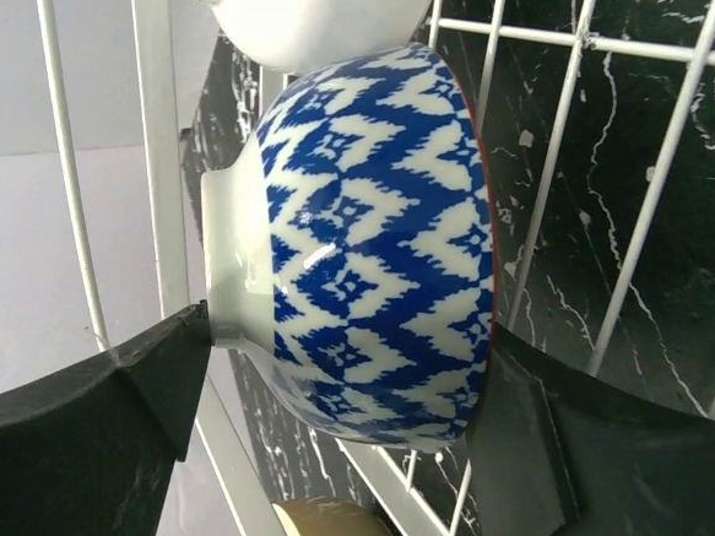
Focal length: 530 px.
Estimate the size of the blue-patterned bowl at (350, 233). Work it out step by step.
True size ≈ 8.6 cm
Edges: (335, 65), (363, 440)
Size in the image = √((363 − 335)² + (440 − 65)²) = 376 px
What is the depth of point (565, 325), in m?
0.185
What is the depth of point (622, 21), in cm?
15.1
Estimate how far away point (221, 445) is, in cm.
22.3
